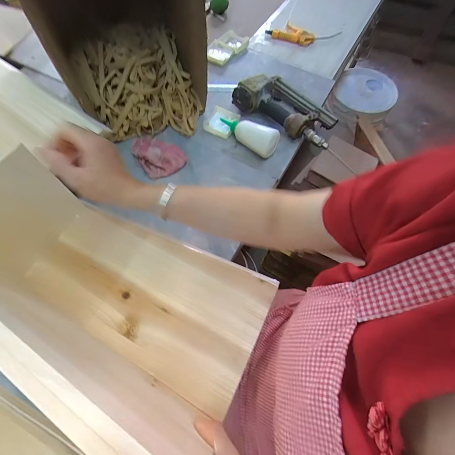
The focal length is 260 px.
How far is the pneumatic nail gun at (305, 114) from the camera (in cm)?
64.0
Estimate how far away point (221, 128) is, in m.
0.632
